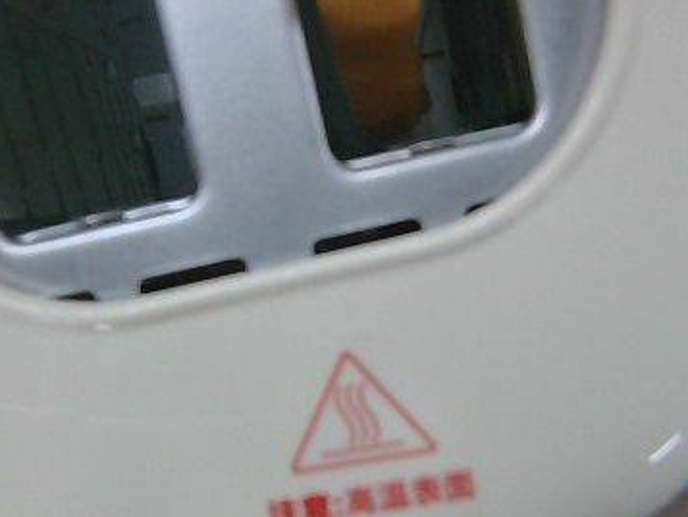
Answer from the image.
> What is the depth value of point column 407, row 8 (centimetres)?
10.6
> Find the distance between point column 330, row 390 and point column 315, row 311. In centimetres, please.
1.0
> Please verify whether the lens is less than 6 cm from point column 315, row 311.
no
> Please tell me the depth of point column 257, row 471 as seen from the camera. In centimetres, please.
10.9
